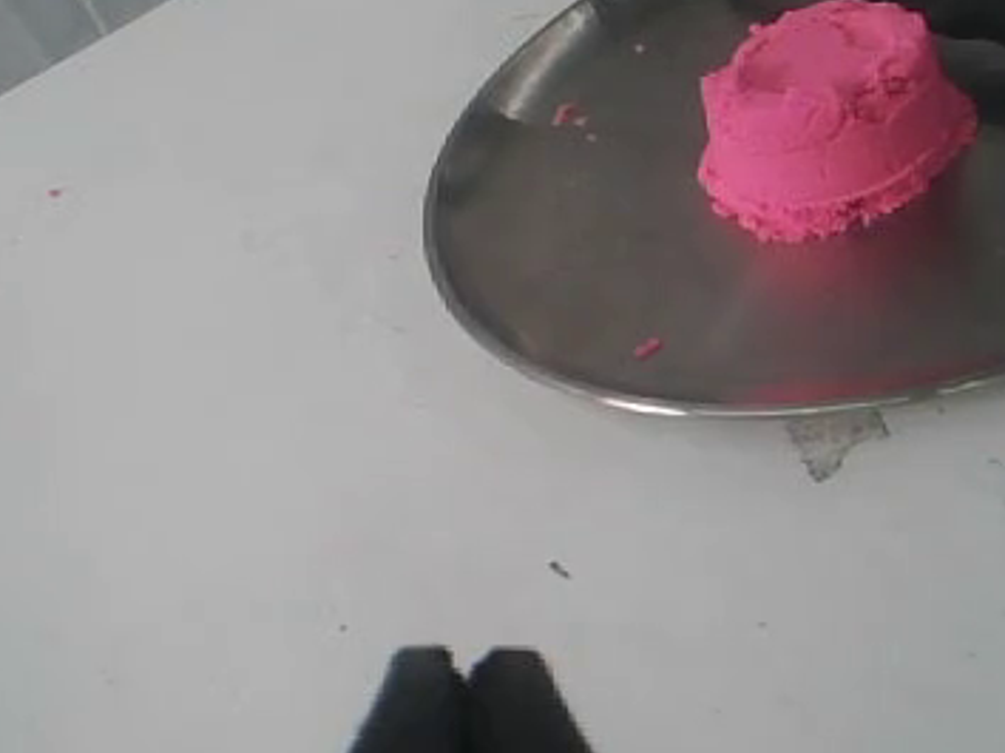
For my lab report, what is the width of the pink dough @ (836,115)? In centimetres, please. Something like 6.9 cm.
